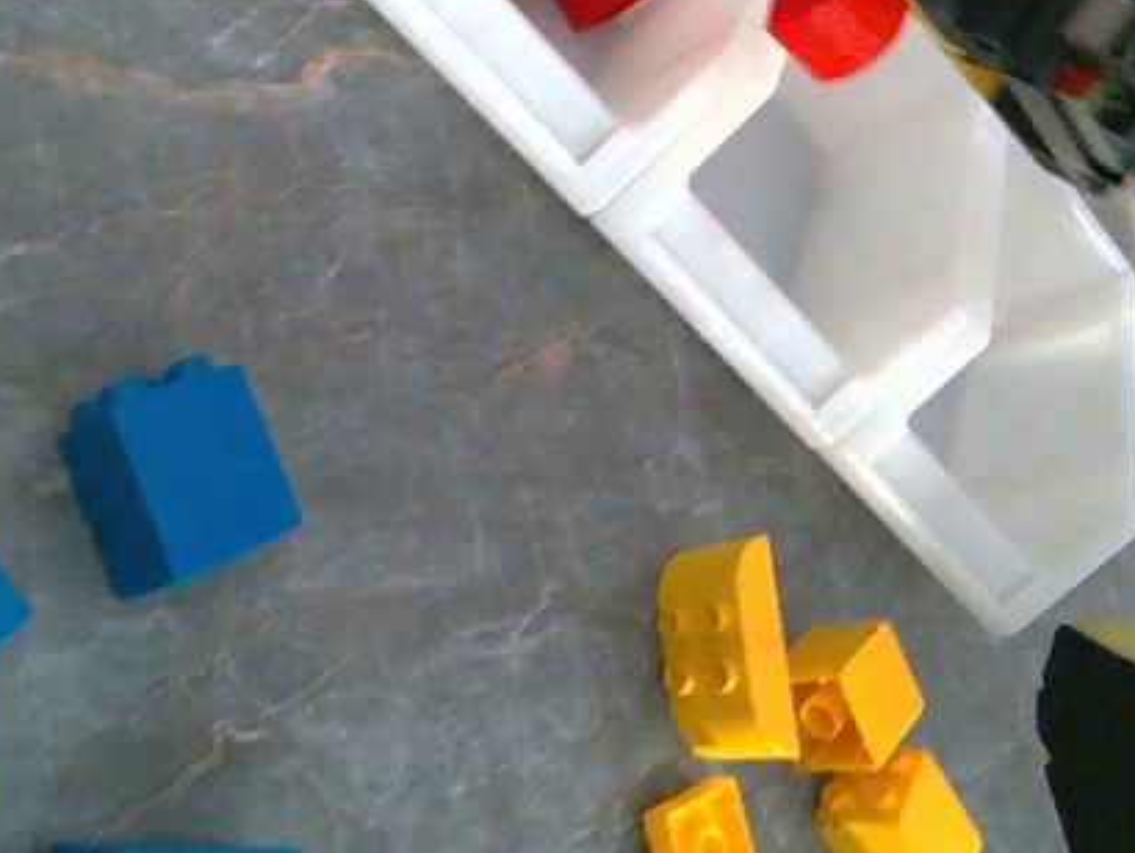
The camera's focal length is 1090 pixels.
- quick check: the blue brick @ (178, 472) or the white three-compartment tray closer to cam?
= blue brick
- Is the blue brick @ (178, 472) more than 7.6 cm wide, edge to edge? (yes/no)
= no
